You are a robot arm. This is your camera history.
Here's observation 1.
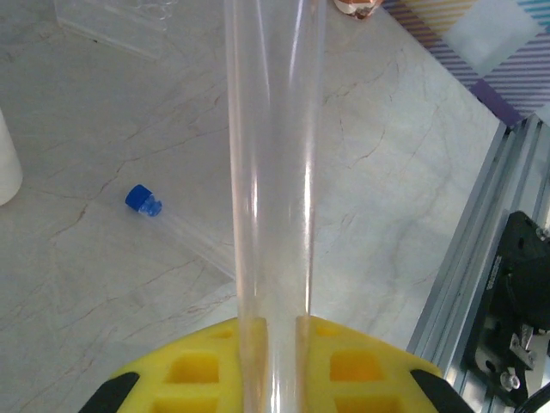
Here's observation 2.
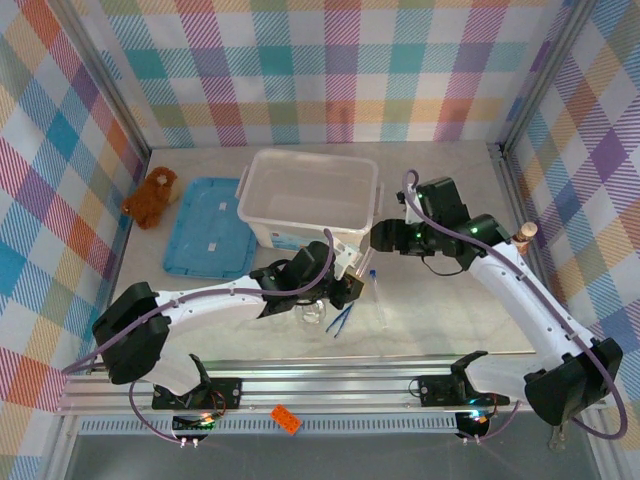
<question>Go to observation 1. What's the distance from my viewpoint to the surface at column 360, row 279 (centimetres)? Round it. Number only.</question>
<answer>27</answer>
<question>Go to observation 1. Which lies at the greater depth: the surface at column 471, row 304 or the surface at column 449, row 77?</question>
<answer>surface at column 449, row 77</answer>
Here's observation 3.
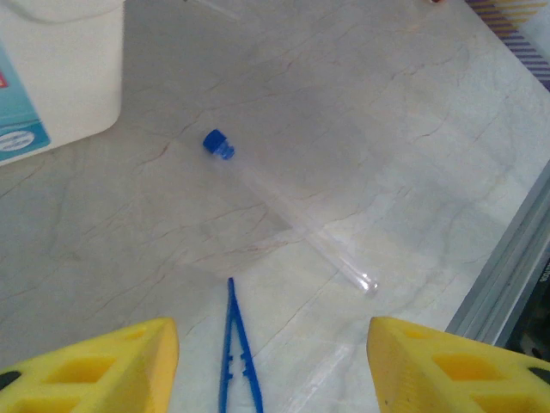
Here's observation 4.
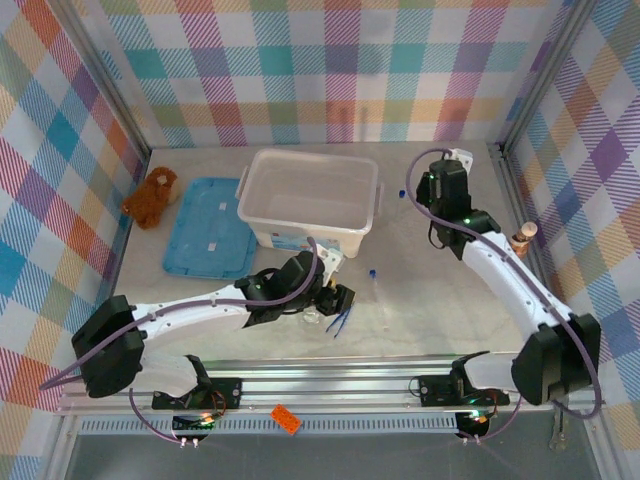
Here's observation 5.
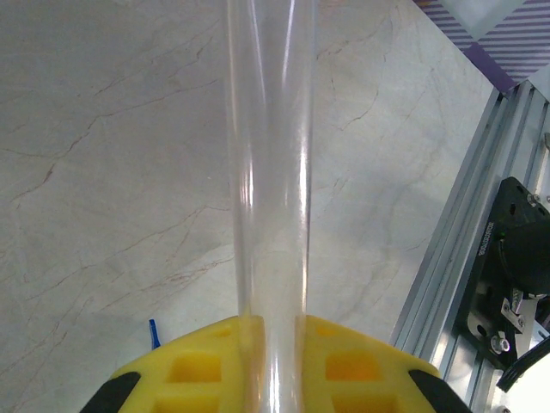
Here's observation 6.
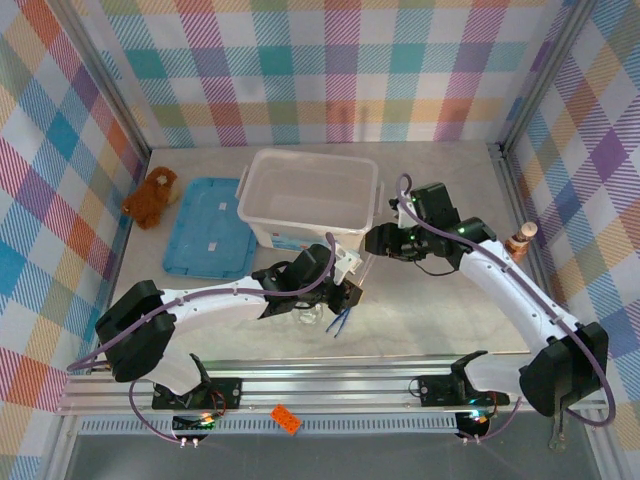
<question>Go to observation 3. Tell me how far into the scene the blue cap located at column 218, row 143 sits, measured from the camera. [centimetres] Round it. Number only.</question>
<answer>23</answer>
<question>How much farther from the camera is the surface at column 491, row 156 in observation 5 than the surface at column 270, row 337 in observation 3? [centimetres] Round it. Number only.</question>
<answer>17</answer>
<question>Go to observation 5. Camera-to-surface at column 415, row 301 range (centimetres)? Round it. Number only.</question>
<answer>26</answer>
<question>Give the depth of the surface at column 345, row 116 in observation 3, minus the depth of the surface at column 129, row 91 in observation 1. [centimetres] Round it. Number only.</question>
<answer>4</answer>
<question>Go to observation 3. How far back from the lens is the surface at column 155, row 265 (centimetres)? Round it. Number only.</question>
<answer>20</answer>
